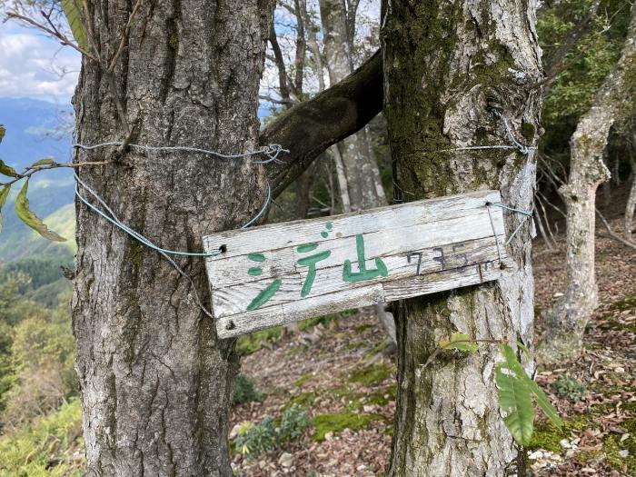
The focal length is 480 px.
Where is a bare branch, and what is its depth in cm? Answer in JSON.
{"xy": [324, 122], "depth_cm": 85.6}
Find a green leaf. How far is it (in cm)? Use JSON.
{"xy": [531, 385], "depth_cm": 54.1}
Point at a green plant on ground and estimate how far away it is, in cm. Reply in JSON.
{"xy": [272, 432], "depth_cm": 178.6}
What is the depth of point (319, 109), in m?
0.864
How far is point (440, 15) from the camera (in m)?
0.756
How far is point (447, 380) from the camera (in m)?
0.772
